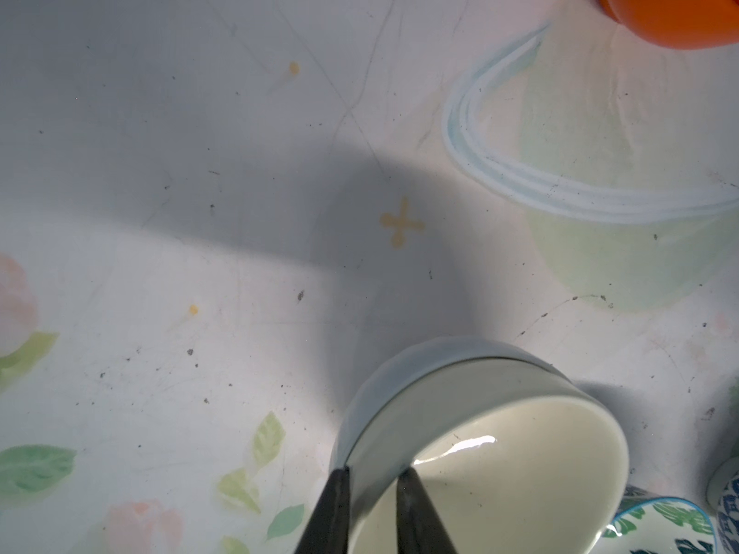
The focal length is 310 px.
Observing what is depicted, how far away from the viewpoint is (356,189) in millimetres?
158

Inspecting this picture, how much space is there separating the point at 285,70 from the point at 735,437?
407 millimetres

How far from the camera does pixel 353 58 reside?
0.489 ft

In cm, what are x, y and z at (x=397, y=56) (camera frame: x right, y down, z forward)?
(1.3, -9.7, 15.2)

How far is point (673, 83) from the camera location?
181 mm

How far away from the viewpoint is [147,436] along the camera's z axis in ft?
0.52

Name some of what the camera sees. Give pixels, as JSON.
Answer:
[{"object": "cream bowl", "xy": [490, 455]}]

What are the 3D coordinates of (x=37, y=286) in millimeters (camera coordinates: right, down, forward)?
(-149, 4, 141)

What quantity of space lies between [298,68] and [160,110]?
0.06 m

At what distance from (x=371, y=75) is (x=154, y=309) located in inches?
5.79

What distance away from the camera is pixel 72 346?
147 millimetres

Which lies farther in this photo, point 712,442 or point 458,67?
point 712,442

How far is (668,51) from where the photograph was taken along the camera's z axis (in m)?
0.18

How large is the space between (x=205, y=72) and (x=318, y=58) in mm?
49

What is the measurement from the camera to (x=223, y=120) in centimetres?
14.4

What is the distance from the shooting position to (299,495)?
180 mm

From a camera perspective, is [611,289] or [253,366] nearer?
[253,366]

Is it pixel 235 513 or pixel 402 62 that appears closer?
pixel 402 62
